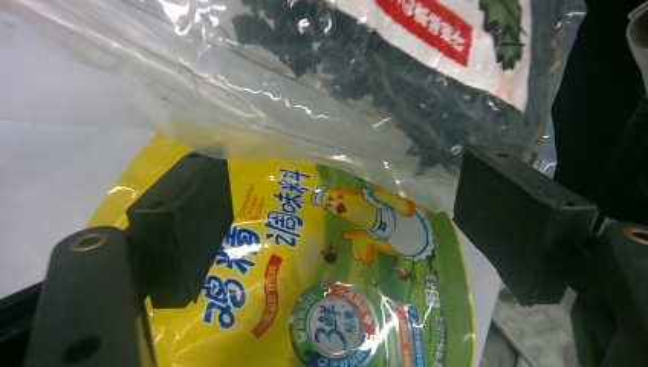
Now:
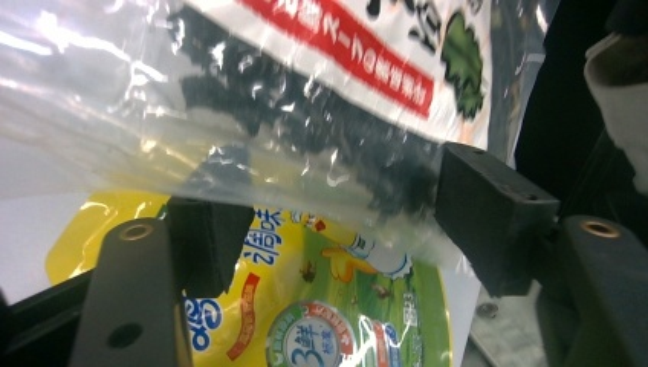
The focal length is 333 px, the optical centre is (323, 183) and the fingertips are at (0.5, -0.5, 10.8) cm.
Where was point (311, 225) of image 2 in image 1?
[331, 208]
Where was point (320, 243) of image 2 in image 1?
[341, 226]
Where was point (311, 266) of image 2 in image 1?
[332, 248]
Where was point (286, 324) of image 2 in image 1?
[309, 304]
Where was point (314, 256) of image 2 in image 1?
[335, 238]
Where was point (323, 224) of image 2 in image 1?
[344, 206]
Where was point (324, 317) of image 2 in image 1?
[346, 297]
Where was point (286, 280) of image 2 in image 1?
[308, 261]
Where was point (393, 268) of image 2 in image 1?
[415, 250]
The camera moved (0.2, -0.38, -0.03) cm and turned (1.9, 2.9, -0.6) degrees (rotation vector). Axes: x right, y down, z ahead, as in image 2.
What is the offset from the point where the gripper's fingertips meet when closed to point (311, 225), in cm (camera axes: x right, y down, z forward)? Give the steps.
Match in image 1: (331, 208)
Lens distortion: small
With the camera's turn undone = (331, 208) rotated by (-1.9, -2.9, 0.6) degrees = (314, 219)
Parallax in y = 219 - 225 = -6 px, too small to triangulate
Estimated depth: about 19.7 cm
Right of the camera = (x - centre x) * depth / focal length = (311 - 323) * 19.7 / 333 = -0.7 cm
Down from the camera = (y - centre y) * depth / focal length = (225 - 183) * 19.7 / 333 = 2.5 cm
Offset = (right, down, depth) - fingertips = (-0.7, 2.5, 19.7) - (0.5, -0.5, 10.8) = (-1.2, 3.0, 8.9) cm
Would the fingertips close on that exact spot? no
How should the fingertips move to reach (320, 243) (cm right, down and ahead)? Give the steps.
Match in image 1: (341, 226)
Lens distortion: small
With the camera's turn undone = (341, 226) rotated by (-1.9, -2.9, 0.6) degrees = (324, 237)
Parallax in y = 237 - 243 = -6 px, too small to triangulate
Estimated depth: about 18.8 cm
Right of the camera = (x - centre x) * depth / focal length = (320 - 323) * 18.8 / 333 = -0.2 cm
Down from the camera = (y - centre y) * depth / focal length = (243 - 183) * 18.8 / 333 = 3.4 cm
Offset = (right, down, depth) - fingertips = (-0.2, 3.4, 18.8) - (0.5, -0.5, 10.8) = (-0.7, 3.9, 8.0) cm
Would the fingertips close on that exact spot? no
